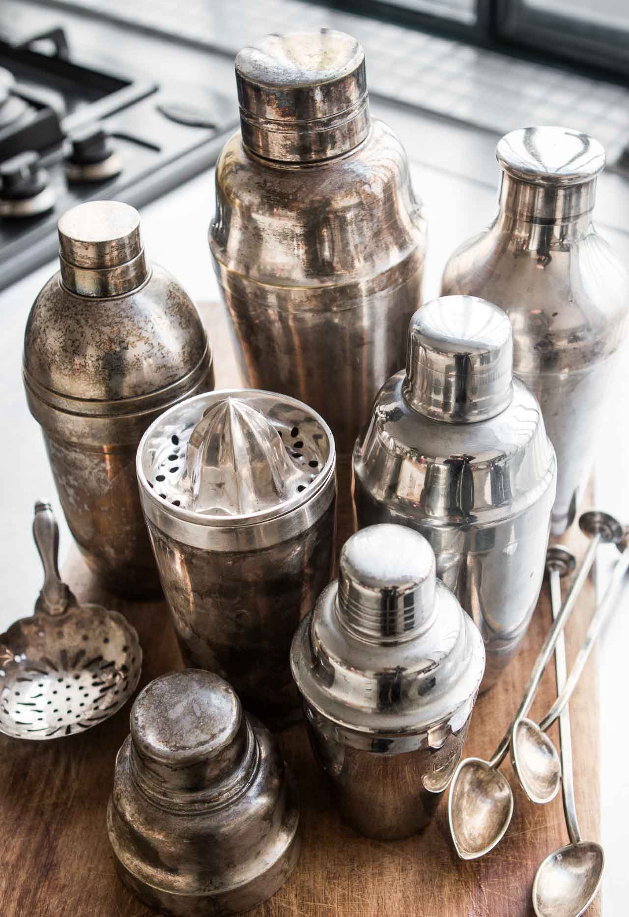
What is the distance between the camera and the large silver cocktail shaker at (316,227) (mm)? Approximately 716 millimeters
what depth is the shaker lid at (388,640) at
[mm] Approximately 639 millimeters
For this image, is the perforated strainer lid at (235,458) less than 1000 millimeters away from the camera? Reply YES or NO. YES
